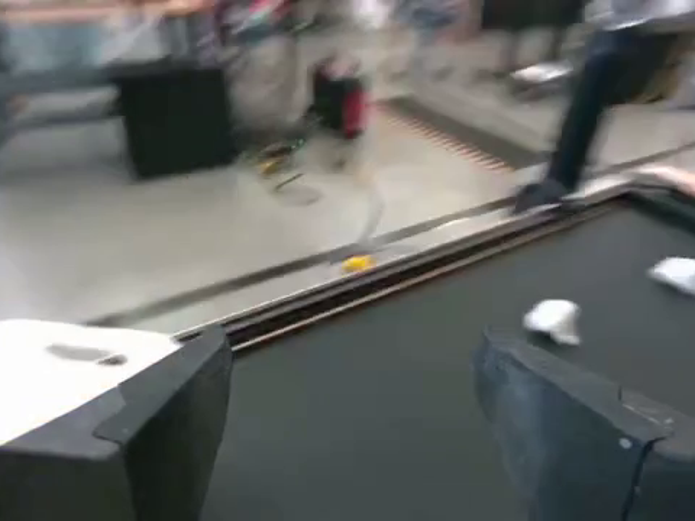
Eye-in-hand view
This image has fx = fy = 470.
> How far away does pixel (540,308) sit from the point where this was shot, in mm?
about 460 mm
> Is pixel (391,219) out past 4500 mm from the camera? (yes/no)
no
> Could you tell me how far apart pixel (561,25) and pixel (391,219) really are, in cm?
about 254.1 cm
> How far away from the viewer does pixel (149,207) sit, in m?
about 2.282 m
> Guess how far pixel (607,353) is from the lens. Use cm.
about 44.9 cm
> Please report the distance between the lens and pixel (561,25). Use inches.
about 145.6 in
